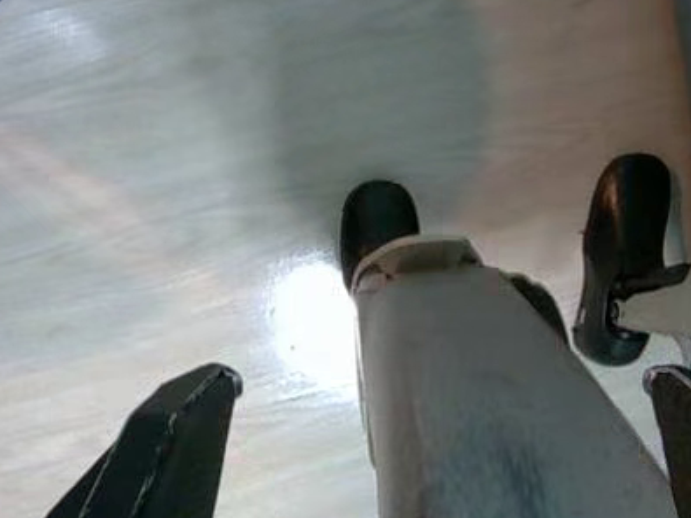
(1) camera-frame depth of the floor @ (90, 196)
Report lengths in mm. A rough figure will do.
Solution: The distance from the camera to the floor @ (90, 196) is 600 mm.
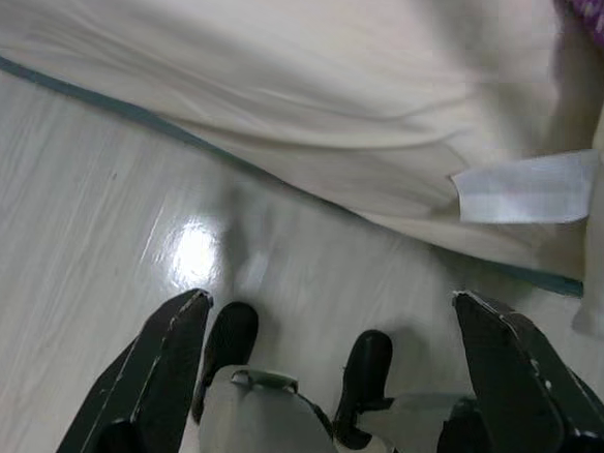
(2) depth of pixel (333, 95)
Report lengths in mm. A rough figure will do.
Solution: The distance from the camera to pixel (333, 95) is 253 mm.
